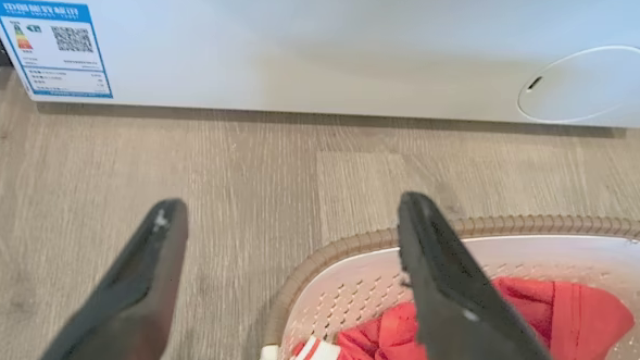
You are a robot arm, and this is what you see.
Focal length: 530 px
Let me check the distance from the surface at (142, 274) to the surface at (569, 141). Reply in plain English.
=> 561 mm
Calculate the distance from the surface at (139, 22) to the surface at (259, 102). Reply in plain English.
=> Close to 131 mm.
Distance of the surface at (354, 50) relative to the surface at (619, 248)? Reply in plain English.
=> The distance is about 227 mm.
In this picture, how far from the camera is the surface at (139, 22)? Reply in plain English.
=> Its depth is about 373 mm.
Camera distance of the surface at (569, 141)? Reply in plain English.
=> I'd say 561 mm.
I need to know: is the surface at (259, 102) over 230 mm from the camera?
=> Yes
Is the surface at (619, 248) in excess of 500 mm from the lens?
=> No
